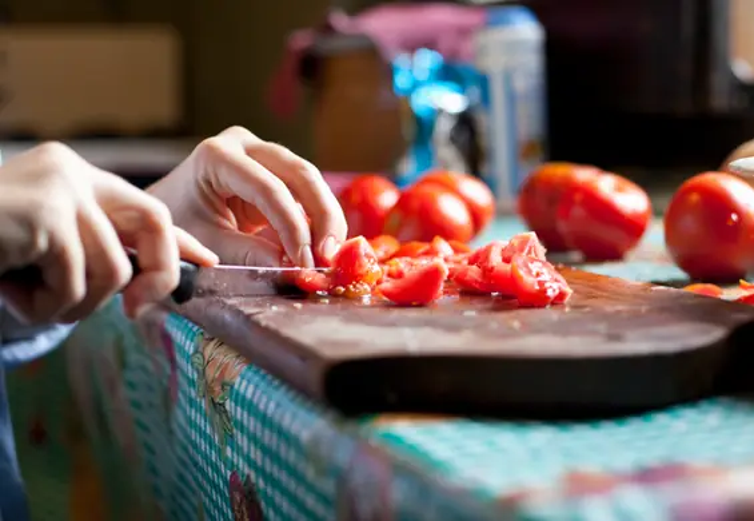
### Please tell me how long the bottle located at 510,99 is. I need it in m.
0.18

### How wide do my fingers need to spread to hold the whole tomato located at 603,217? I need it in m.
0.06

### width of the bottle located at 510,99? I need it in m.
0.06

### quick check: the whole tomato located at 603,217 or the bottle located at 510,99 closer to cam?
whole tomato

